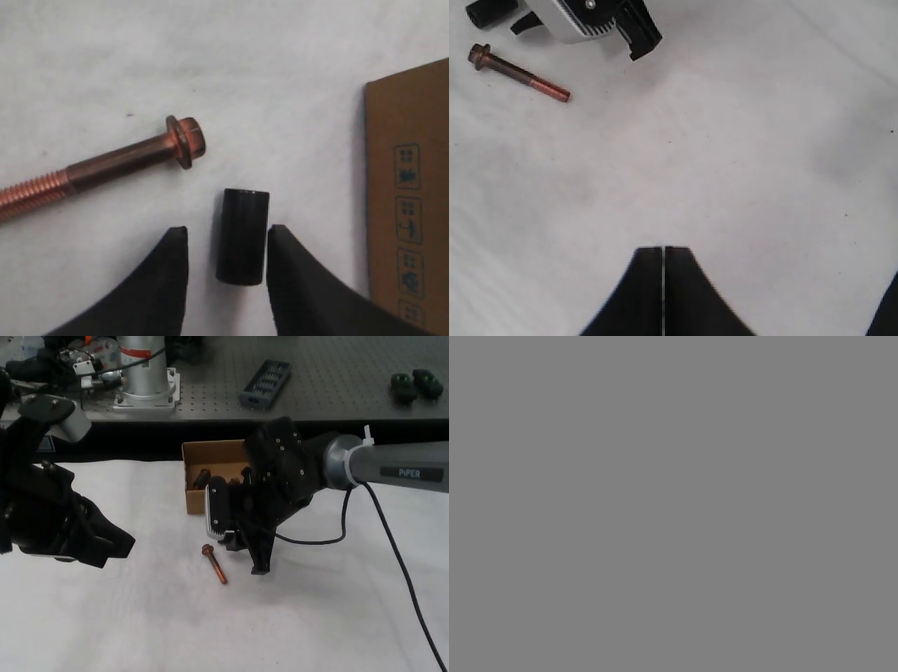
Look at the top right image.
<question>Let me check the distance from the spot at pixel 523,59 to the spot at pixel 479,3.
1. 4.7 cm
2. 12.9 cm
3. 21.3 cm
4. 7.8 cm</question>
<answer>1</answer>
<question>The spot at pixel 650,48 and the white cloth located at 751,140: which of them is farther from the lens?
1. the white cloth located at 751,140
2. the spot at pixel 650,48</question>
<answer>1</answer>
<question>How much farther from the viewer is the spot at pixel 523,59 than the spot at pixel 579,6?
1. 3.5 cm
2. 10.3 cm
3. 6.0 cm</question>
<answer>2</answer>
